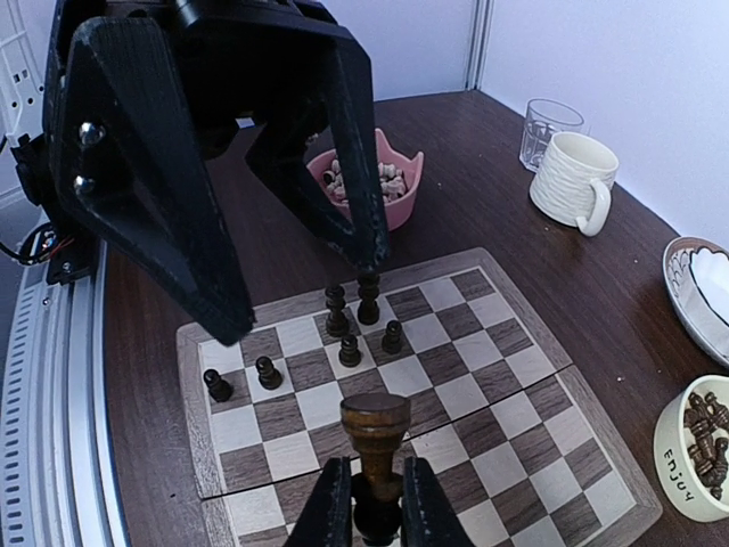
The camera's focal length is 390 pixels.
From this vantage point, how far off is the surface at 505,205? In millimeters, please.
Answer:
roughly 451 mm
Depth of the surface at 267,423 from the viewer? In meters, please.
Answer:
roughly 0.237 m
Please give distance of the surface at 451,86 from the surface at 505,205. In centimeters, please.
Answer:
roughly 45.8 cm
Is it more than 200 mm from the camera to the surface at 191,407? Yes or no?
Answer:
yes
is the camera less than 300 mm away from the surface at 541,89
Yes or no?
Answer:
no
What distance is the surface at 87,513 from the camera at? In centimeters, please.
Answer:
roughly 19.2 cm
